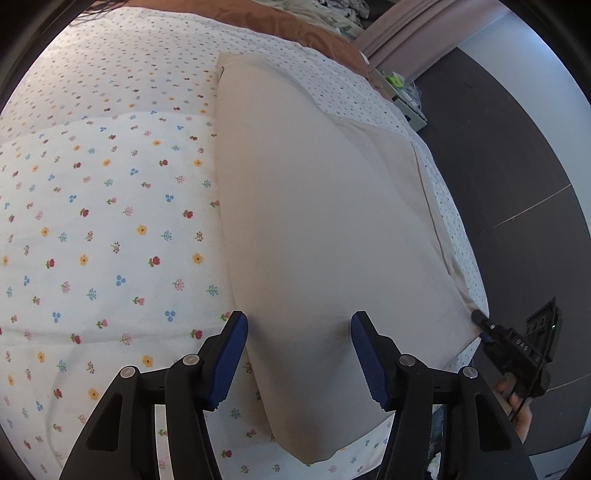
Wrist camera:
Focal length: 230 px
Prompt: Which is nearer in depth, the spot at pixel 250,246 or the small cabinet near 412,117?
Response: the spot at pixel 250,246

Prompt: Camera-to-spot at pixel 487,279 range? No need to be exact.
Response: approx. 1.06 m

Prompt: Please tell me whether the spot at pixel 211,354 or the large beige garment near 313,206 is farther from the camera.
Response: the large beige garment near 313,206

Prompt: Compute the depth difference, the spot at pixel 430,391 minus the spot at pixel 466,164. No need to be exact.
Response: approx. -1.07 m

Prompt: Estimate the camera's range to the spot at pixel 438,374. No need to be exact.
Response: approx. 0.07 m

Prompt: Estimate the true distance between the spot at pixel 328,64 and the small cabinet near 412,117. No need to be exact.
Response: approx. 1.12 m

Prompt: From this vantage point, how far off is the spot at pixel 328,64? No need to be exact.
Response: approx. 0.48 m

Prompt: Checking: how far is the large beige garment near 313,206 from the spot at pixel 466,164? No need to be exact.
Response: approx. 1.62 m

